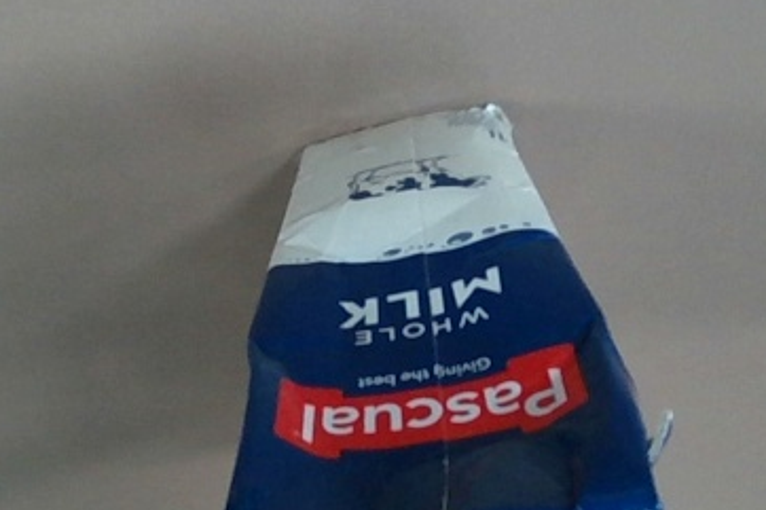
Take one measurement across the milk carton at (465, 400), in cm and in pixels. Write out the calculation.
Real size ≈ 6.7 cm
Endpoints: (233, 476), (617, 351)
Size in pixels = √((617 - 233)² + (476 - 351)²) = 404 px
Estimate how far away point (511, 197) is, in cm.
20.1
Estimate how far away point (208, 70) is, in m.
0.272
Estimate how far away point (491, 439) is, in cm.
12.4
